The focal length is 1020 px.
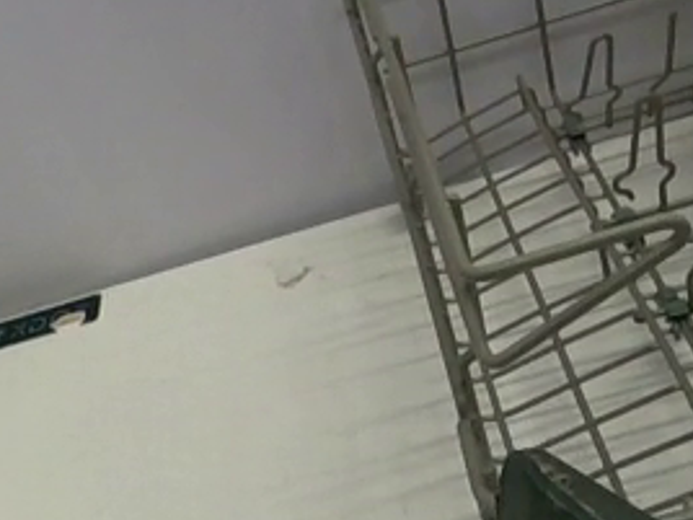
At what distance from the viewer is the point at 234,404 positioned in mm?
631

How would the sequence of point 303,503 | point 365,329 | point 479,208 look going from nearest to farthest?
point 303,503, point 365,329, point 479,208

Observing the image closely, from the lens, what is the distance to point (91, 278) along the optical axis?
2.547 feet

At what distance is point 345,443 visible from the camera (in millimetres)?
579

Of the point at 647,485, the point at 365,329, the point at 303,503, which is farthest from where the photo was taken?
the point at 365,329

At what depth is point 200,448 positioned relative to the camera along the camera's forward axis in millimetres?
607

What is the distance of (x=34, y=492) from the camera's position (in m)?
0.616

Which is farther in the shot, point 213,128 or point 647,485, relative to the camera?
point 213,128

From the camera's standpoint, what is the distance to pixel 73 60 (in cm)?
67.8

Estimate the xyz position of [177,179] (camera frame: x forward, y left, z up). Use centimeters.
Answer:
(73.9, 12.4, 5.7)

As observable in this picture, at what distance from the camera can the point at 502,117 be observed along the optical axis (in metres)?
0.736

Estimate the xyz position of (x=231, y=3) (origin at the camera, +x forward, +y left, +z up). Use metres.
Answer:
(0.672, 0.076, 0.165)

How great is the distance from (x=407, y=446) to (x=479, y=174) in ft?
0.825

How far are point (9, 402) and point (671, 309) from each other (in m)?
0.442

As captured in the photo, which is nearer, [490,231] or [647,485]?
[647,485]

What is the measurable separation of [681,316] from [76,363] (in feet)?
1.326

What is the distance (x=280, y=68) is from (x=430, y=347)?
221 mm

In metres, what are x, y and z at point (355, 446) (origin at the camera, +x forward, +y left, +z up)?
(0.575, -0.005, -0.106)

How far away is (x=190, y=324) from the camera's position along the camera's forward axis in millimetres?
711

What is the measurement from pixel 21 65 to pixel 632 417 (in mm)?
443

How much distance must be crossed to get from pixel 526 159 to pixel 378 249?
4.87 inches

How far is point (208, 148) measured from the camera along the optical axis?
28.70 inches
